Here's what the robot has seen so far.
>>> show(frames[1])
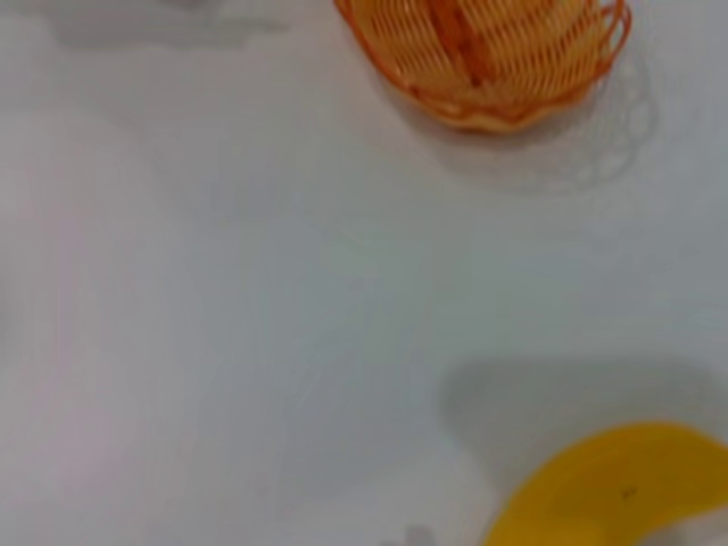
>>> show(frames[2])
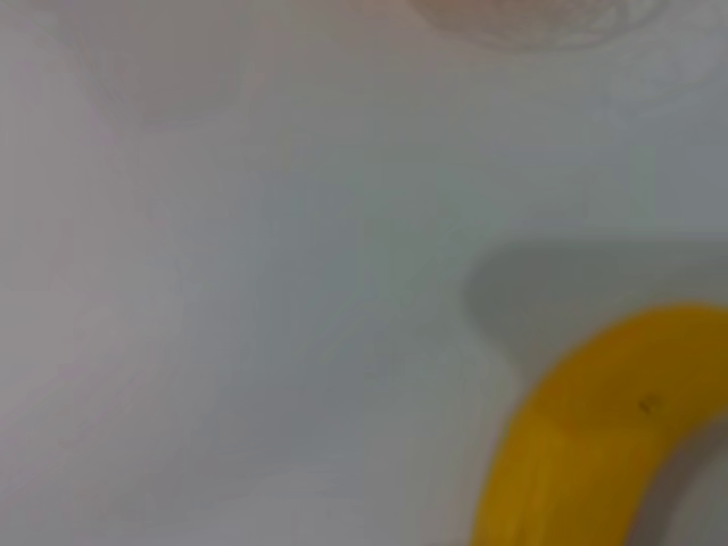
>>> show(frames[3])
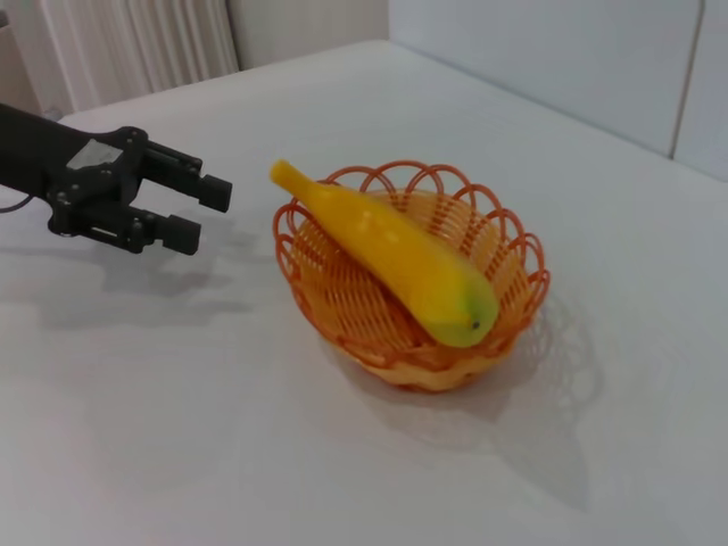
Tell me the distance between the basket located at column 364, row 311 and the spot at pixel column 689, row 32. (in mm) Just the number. 286
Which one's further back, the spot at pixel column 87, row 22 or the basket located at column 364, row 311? spot at pixel column 87, row 22
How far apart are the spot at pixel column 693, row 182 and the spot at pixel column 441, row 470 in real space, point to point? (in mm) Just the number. 294
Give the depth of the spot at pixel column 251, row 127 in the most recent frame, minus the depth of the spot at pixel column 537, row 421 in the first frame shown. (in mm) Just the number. 354
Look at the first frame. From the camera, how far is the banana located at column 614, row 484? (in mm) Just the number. 239
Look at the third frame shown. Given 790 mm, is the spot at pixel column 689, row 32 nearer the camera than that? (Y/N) Y.
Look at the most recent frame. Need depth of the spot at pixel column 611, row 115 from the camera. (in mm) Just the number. 532
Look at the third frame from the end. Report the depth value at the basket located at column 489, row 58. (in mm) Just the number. 346
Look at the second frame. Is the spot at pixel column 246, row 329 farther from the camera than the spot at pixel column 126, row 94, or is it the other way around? spot at pixel column 126, row 94
